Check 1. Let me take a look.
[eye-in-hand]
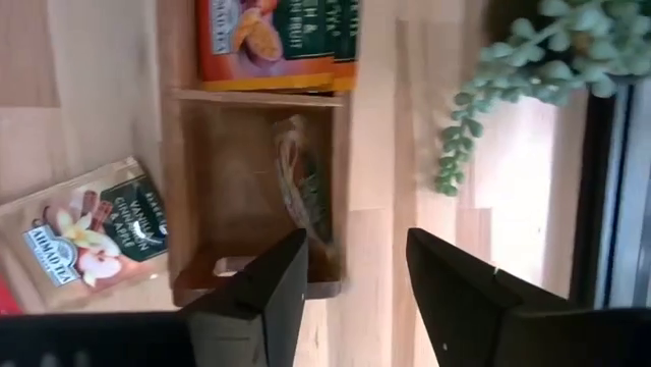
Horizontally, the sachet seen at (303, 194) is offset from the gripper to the left.
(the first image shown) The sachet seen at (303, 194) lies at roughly 14.9 centimeters from the camera.
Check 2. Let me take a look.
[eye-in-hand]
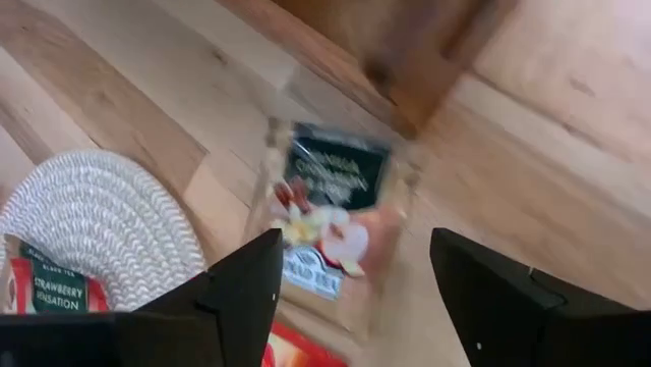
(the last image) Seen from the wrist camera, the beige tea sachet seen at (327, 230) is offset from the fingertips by 1.2 centimeters to the left.
